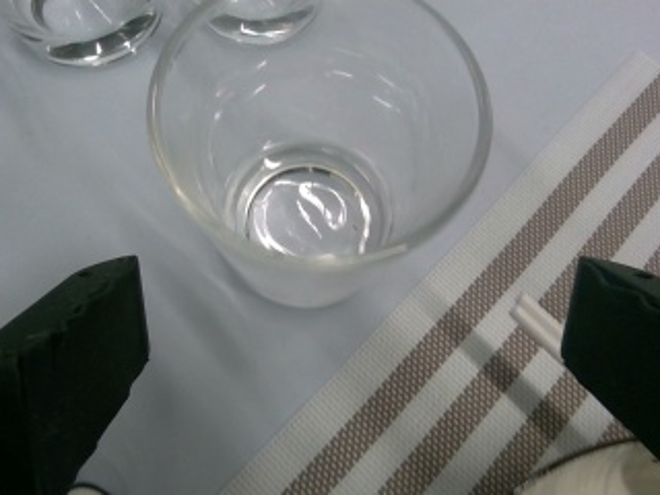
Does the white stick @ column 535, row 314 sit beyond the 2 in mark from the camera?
Yes
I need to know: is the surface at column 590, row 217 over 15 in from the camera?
No
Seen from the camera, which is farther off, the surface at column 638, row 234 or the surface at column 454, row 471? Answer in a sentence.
That's the surface at column 638, row 234.
